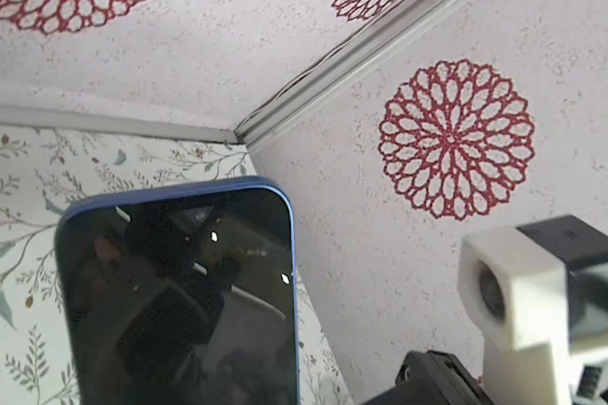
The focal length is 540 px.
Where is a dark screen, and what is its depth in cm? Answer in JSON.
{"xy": [188, 382], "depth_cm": 16.0}
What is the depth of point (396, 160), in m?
0.790
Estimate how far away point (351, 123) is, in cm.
83.4
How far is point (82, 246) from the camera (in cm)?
14.3
